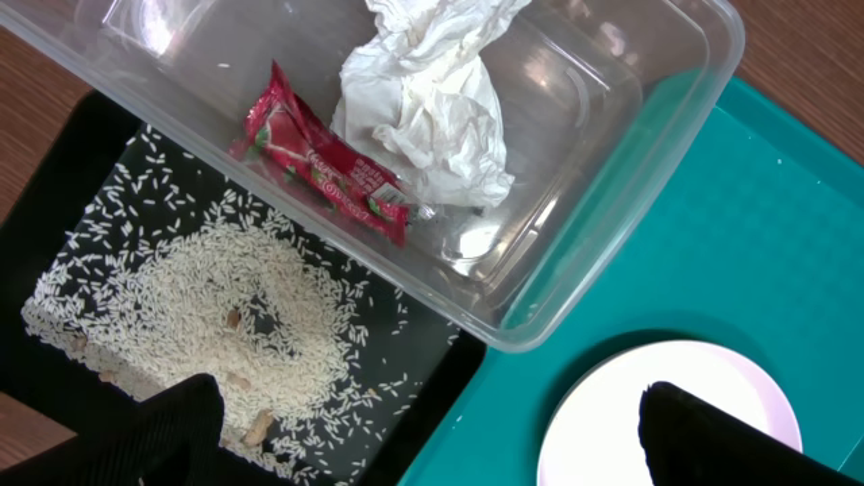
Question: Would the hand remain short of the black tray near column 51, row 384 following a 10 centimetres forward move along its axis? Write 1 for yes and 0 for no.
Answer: 1

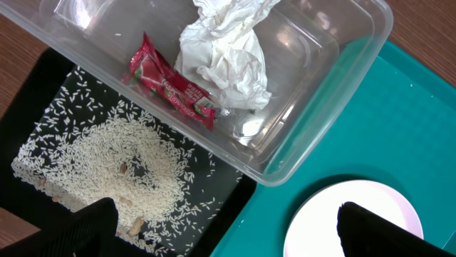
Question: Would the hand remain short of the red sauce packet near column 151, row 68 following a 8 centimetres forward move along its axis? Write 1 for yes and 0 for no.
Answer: 1

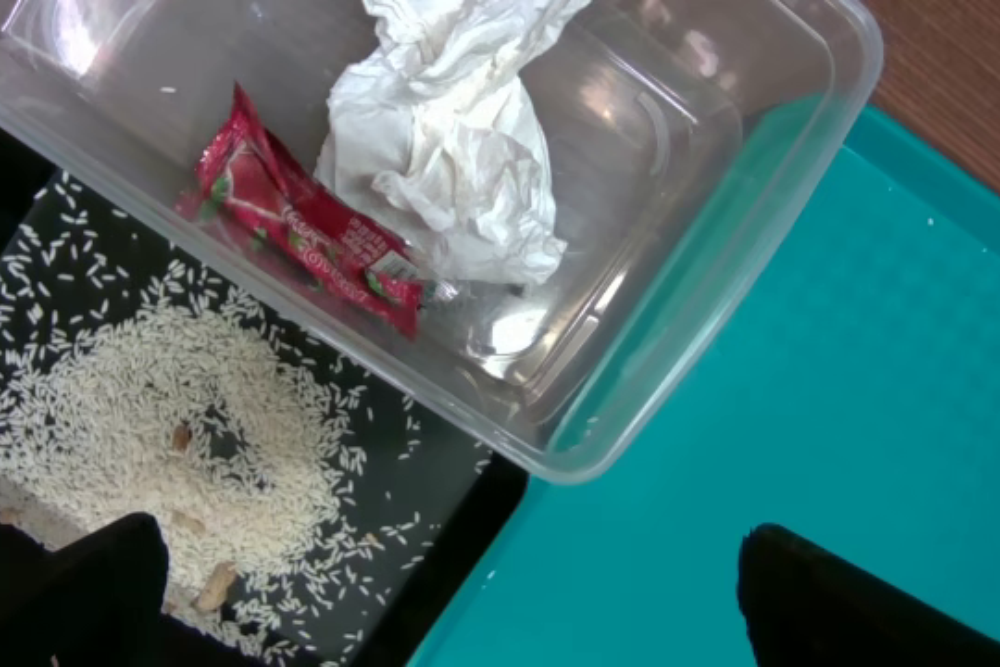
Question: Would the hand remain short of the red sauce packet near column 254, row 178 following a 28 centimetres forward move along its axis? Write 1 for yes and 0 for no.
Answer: 0

